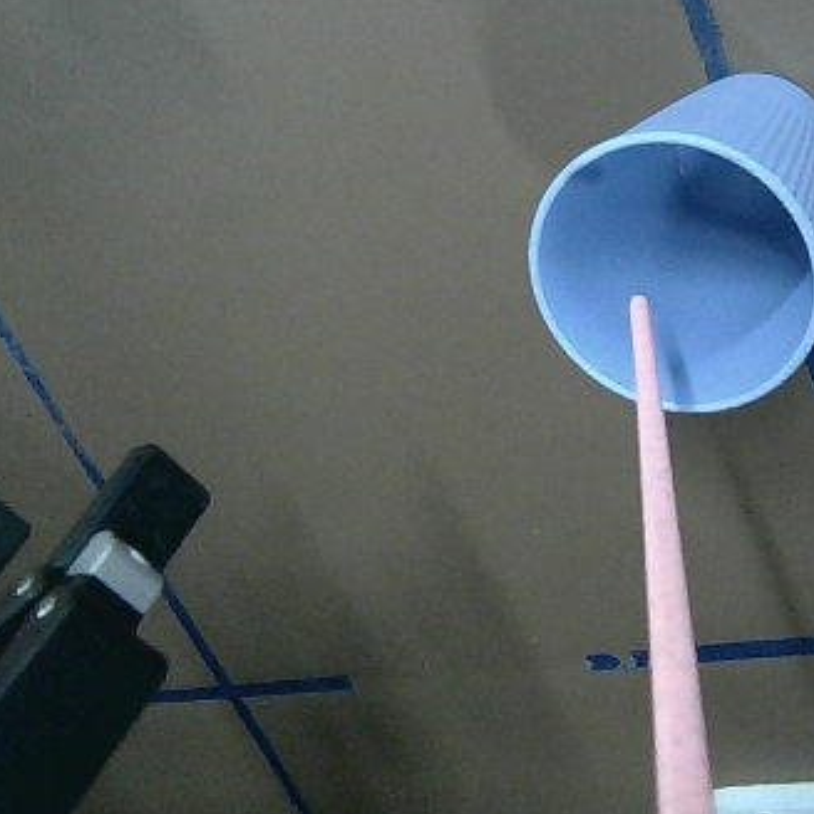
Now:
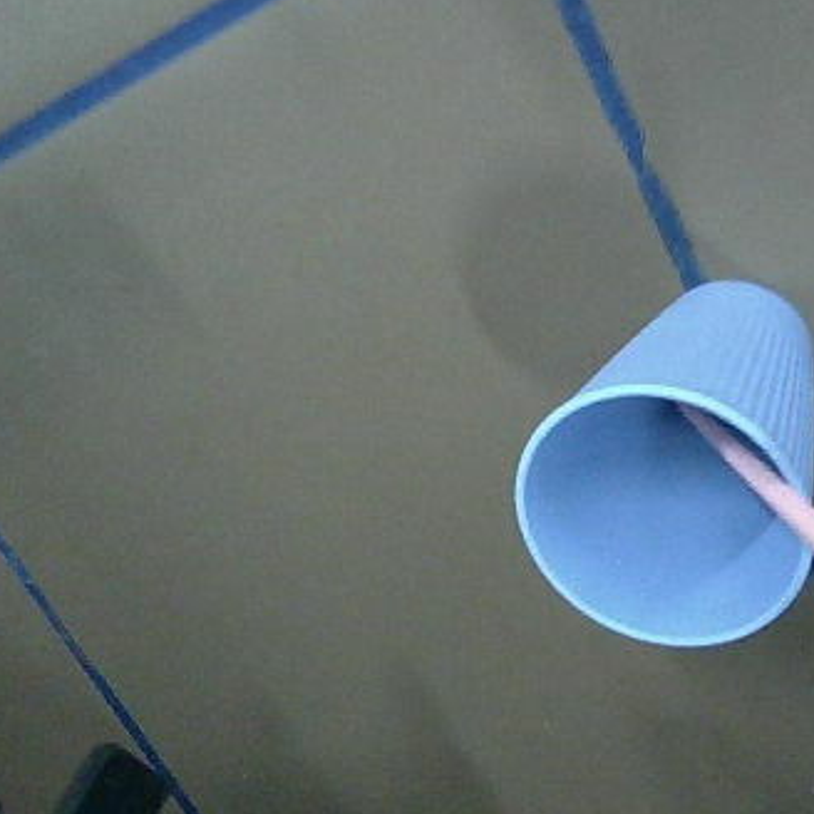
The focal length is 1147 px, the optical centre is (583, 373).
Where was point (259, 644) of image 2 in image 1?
[258, 441]
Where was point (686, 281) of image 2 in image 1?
[710, 73]
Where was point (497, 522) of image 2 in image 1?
[504, 321]
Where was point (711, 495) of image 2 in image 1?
[725, 276]
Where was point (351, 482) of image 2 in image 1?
[360, 275]
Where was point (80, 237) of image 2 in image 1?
[100, 2]
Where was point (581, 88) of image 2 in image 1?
out of view
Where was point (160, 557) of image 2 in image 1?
[164, 347]
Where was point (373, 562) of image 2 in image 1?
[377, 359]
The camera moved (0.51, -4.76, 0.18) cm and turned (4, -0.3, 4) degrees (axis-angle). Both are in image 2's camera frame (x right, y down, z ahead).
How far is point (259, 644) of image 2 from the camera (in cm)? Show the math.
Match in image 1: (258, 441)
Lens distortion: small
Corrected for the turn = (258, 441) rotated by (-4, 0.3, -4) degrees = (270, 544)
Parallax in y = 544 - 644 = -100 px
Pixels from centre = 544 - 373 = 171 px
Depth = (focal length · move down - pixels from centre · move ahead) / parallax = (1147 · (-4.76) - 171 · 0.18) / (-100) = (-5459.72 - 30.78) / (-100) = -5490.5 / (-100) = 54.9 cm
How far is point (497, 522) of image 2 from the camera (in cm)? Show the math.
Match in image 1: (504, 321)
Lens distortion: small
Corrected for the turn = (504, 321) rotated by (-4, 0.3, -4) degrees = (509, 406)
Parallax in y = 406 - 522 = -116 px
Pixels from centre = 406 - 373 = 33 px
Depth = (focal length · move down - pixels from centre · move ahead) / parallax = (1147 · (-4.76) - 33 · 0.18) / (-116) = (-5459.72 - 5.94) / (-116) = -5465.66 / (-116) = 47.1 cm
